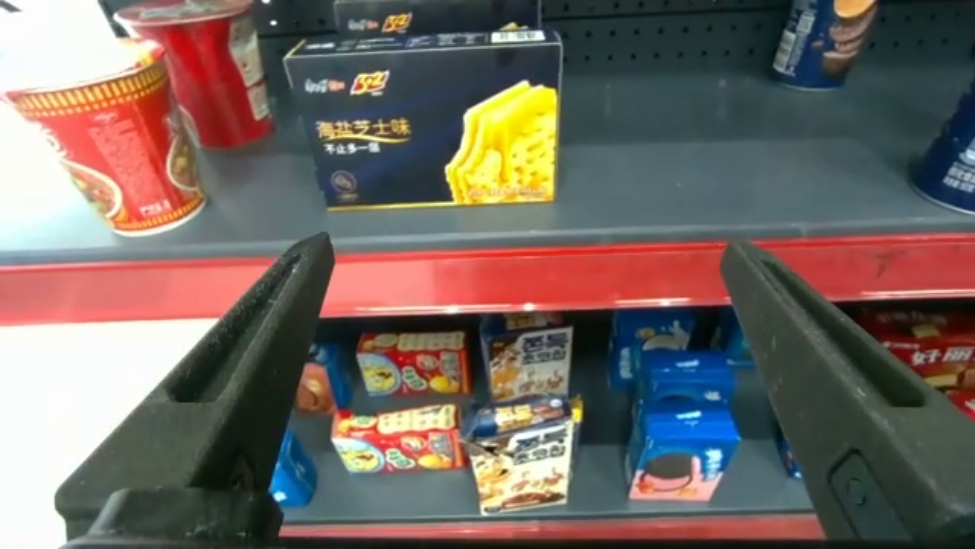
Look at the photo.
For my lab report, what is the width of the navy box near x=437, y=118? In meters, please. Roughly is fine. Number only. 0.11
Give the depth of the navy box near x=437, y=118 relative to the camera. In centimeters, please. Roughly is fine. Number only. 32
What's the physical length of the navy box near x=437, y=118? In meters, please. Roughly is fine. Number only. 0.17
